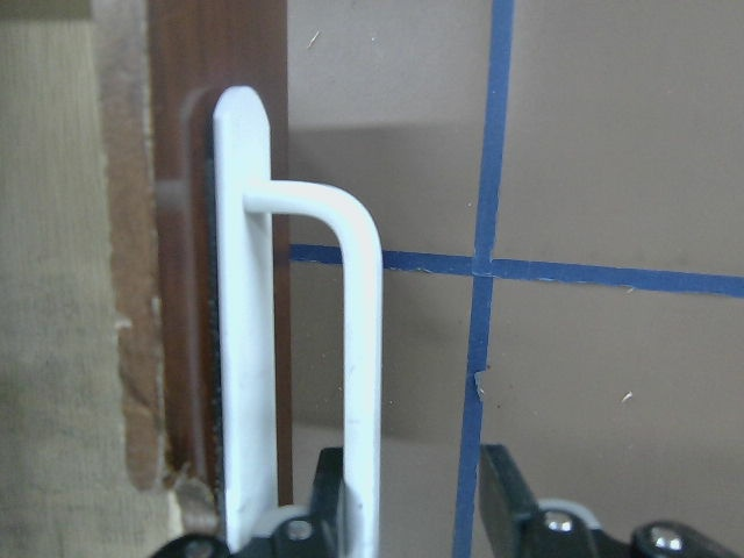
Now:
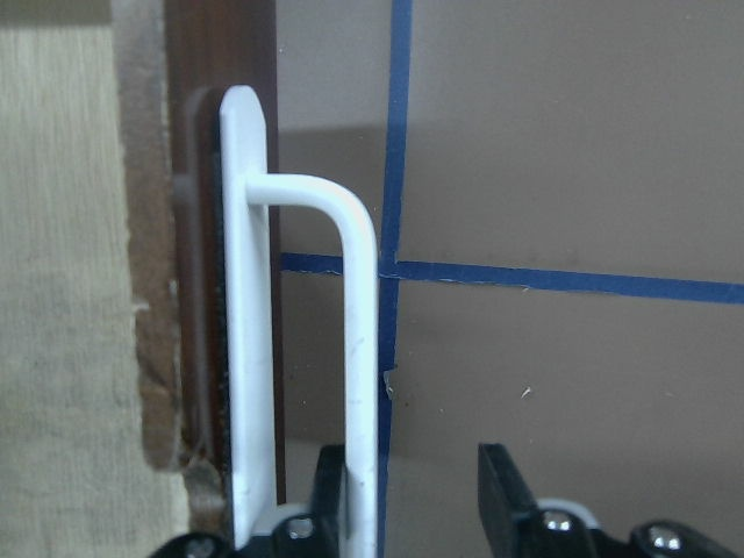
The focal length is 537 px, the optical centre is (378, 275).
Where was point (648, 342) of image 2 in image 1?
out of view
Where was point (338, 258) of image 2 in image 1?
[430, 255]
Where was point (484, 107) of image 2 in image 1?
[590, 98]
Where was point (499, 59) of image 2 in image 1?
[608, 47]
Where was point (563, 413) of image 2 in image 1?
[666, 418]
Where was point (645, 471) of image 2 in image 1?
out of view
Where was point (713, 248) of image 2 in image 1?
out of view
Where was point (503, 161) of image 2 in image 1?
[610, 154]
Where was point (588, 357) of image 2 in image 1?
[696, 361]
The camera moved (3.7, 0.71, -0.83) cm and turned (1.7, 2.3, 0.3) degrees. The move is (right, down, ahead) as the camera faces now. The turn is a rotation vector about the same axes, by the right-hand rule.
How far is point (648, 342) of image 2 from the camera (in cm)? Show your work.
Match in image 1: out of view, so can't triangulate
Depth by eye ≈ 26.6 cm
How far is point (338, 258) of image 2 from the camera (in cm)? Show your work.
Match in image 1: (430, 255)
Lens distortion: small
Without the rotation = (430, 255) rotated by (-1.7, -2.3, -0.3) degrees = (408, 271)
Parallax in x = 408 − 338 = 70 px
Pixels from centre = 408 − 378 = 30 px
Depth = (focal length × move right − pixels from centre × move ahead) / parallax = (537 × 3.7 − 30 × (-0.83)) / 70 = (1986.9 − (-24.9)) / 70 = 2011.8 / 70 = 28.7 cm
